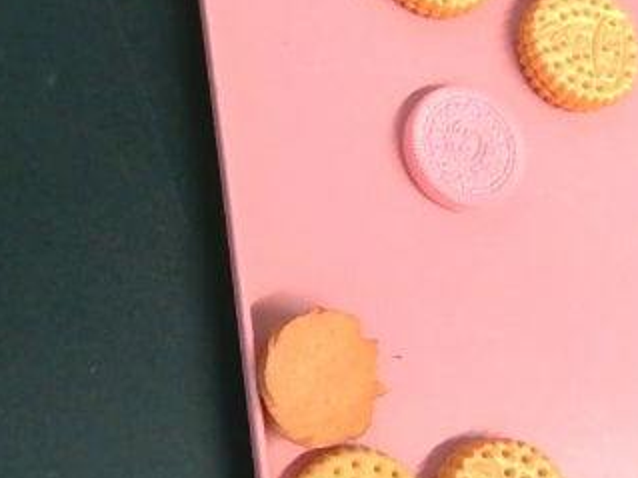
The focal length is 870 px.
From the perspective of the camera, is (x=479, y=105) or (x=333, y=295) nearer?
(x=333, y=295)

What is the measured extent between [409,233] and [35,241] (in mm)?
123

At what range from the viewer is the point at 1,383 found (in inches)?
9.38

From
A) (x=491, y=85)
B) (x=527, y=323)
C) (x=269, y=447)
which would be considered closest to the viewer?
(x=269, y=447)

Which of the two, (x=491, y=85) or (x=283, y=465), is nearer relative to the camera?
(x=283, y=465)

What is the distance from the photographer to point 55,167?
0.261 meters

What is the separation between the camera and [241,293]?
0.845 feet

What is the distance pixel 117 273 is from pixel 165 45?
78mm

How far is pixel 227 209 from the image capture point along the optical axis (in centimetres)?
26.5

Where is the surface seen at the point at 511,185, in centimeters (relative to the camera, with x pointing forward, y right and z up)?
(31.2, 6.5, 1.8)

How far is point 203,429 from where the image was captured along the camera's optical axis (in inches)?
10.11

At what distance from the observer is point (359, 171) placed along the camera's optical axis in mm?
297

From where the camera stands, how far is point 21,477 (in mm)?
234

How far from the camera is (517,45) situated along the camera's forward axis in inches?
13.17

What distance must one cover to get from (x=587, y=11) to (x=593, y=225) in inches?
3.09

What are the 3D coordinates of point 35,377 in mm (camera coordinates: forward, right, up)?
(242, -82, -40)

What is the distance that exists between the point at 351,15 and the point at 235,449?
15.4cm

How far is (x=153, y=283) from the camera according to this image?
26.3 centimetres

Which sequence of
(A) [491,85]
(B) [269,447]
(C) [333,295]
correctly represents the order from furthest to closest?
(A) [491,85] → (C) [333,295] → (B) [269,447]

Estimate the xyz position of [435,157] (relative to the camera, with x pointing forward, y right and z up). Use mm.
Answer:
(303, 38, 27)

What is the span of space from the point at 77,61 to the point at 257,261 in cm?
8.5

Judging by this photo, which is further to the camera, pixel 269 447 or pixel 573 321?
pixel 573 321

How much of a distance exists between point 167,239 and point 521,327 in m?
0.125
